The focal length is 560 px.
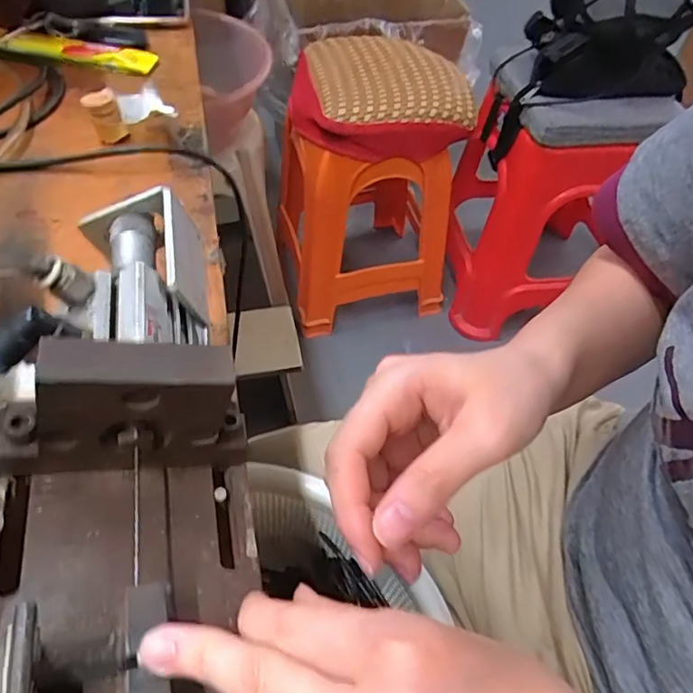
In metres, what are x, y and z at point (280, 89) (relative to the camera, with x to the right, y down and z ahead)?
(-0.157, -0.616, 1.339)

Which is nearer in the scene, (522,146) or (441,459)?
(441,459)

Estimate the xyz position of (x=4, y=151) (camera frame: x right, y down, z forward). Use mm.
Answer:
(-271, -155, 447)

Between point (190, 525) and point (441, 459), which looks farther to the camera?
point (190, 525)

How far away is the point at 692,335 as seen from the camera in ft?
0.897

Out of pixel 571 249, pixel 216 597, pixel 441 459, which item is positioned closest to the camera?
pixel 441 459

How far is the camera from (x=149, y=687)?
18.4 cm

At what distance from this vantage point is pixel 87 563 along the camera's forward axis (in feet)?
0.746

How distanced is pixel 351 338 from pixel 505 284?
367 mm

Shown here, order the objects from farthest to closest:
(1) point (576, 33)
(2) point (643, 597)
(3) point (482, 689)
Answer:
(1) point (576, 33) > (2) point (643, 597) > (3) point (482, 689)

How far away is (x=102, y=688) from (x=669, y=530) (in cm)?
27.4

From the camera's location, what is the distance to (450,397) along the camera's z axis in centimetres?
23.0

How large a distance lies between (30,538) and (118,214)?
6.62 inches

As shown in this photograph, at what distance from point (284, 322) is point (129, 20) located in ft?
1.864

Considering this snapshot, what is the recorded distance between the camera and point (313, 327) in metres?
1.259

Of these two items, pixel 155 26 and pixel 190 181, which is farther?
pixel 155 26

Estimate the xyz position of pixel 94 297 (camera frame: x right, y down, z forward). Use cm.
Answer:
(-10.7, -2.1, 23.9)

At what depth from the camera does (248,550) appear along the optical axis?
0.838 feet

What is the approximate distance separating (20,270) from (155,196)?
0.317 ft

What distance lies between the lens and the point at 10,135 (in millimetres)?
468

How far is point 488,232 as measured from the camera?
1136 mm

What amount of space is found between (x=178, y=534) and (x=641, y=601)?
0.242 metres

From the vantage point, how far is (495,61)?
1086mm
